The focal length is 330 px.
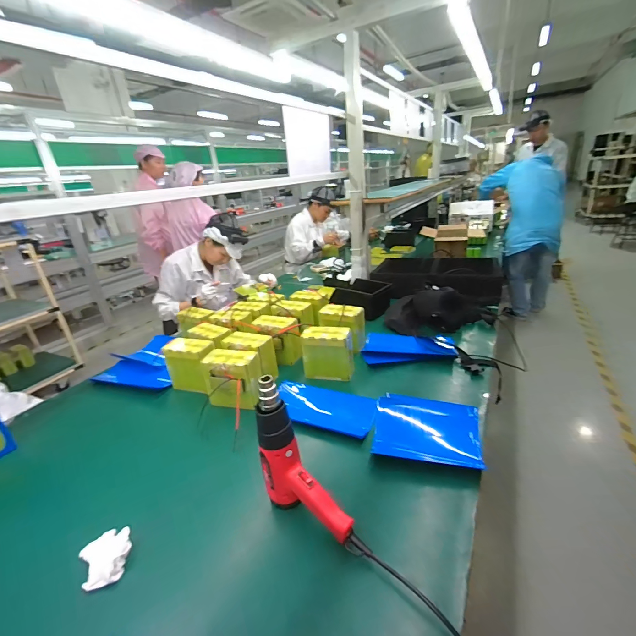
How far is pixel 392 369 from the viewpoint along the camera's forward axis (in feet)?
3.412

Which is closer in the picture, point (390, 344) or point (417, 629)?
point (417, 629)

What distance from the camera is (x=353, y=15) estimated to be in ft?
3.870

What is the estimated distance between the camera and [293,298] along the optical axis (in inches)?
50.49

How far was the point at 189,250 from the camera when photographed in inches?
66.64

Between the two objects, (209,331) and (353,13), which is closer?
(209,331)

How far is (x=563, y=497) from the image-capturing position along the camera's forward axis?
1.448 m

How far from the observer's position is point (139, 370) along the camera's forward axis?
1120 mm

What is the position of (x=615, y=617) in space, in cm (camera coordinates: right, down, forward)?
(100.9, 101.5, 111.4)

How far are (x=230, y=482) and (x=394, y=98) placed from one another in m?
2.086

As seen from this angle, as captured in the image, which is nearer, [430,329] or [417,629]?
[417,629]

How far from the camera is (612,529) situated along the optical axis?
1274 mm

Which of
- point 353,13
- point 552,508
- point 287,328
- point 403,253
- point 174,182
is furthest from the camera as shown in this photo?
point 403,253

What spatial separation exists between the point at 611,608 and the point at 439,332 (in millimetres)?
1135

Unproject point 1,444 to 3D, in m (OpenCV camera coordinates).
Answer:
(-0.773, 0.308, 0.801)

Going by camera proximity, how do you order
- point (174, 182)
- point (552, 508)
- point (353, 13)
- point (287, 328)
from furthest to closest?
1. point (174, 182)
2. point (552, 508)
3. point (353, 13)
4. point (287, 328)

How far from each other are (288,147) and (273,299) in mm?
531

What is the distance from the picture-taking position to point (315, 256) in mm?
2374

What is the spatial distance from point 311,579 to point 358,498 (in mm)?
158

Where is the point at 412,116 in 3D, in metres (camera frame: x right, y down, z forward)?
(0.606, -1.296, 2.114)

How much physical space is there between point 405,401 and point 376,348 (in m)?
0.279

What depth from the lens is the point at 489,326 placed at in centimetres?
119.5

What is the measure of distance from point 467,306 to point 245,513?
1.023m
